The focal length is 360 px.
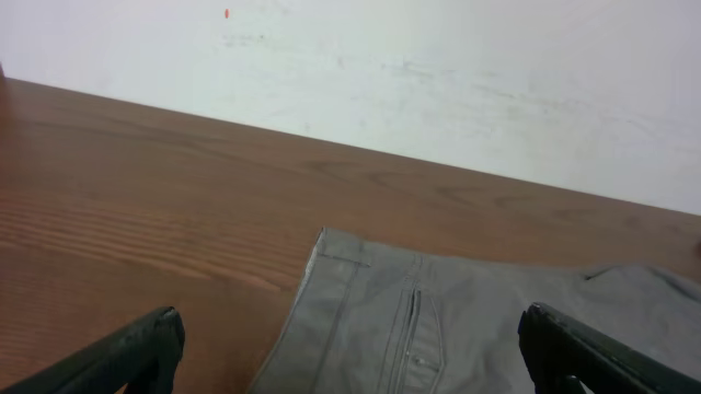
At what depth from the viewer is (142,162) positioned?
0.435m

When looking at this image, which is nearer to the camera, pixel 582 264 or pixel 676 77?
pixel 582 264

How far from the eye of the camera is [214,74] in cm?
54.6

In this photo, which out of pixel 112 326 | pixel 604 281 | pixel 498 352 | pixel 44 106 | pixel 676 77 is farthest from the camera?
pixel 676 77

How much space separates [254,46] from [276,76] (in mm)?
51

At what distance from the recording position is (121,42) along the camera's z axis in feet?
1.721

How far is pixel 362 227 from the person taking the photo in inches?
16.42

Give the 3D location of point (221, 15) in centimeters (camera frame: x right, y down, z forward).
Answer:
(-18.8, -26.1, 50.5)

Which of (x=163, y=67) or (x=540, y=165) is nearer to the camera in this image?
(x=163, y=67)

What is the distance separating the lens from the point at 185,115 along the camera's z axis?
1.877 feet

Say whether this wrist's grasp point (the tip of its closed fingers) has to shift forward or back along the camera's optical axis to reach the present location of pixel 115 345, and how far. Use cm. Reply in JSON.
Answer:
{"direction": "back", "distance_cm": 2.7}

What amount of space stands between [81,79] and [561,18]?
729mm

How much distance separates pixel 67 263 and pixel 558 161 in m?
0.684

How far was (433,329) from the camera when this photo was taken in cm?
30.8

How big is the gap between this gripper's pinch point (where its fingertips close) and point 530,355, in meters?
0.047

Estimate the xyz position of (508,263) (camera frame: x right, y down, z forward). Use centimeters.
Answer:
(18.3, 7.7, 41.8)

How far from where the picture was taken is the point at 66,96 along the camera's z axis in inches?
21.28

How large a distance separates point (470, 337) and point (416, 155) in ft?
1.178

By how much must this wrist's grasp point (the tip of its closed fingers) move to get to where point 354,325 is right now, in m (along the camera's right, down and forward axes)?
(0.002, 0.073, 0.201)

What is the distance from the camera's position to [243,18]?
0.506 m

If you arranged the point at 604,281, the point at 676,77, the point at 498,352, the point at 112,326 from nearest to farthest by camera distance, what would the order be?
the point at 112,326 < the point at 498,352 < the point at 604,281 < the point at 676,77

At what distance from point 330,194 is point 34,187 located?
1.022 ft

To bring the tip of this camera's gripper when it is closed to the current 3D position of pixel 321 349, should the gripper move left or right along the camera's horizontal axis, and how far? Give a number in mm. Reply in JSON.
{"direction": "left", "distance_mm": 23}

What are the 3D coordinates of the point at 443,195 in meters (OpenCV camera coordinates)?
(0.132, -0.004, 0.523)

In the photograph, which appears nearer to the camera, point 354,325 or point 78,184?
point 354,325

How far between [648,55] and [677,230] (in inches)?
11.75

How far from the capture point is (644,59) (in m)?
0.529
